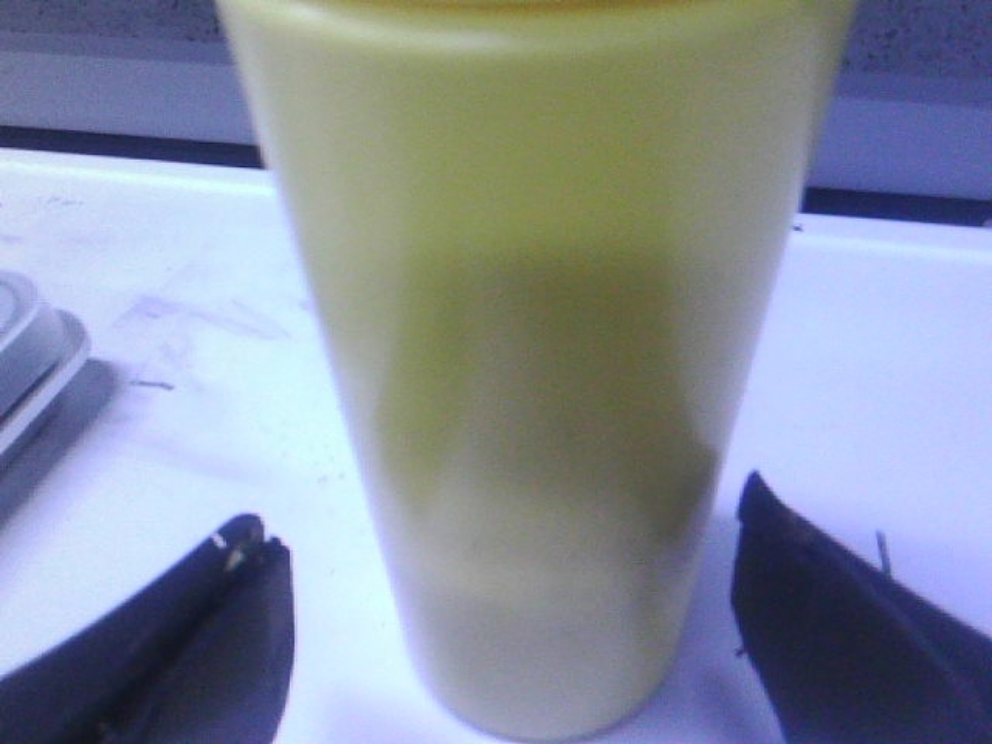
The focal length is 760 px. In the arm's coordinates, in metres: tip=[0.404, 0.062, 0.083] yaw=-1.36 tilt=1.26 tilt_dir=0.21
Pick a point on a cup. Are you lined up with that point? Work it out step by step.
Cup: at (543, 194)
Going straight down, the gripper lands at: (511, 581)
Offset right in the picture ≈ 0.004 m
Offset up in the picture ≈ -0.011 m, ignoring height (the point only appears above the landing spot because of the viewpoint)
Picture right, in the arm's axes = (cos(yaw), sin(yaw)) = (cos(-1.36), sin(-1.36)) = (0.209, -0.978)
Picture up, in the arm's axes = (-sin(yaw), cos(yaw)) = (0.978, 0.209)
Move = offset right * picture right + offset up * picture up = 0.004 * (0.209, -0.978) + (-0.011) * (0.978, 0.209) = (-0.010, -0.006) m
New position = tip + move = (0.404, 0.062) + (-0.010, -0.006) = (0.394, 0.056) m
Length of the move = sqrt((-0.010)^2 + (-0.006)^2) = 0.012 m
Lined up (within 0.02 m)? 0.012 < 0.02, so yes
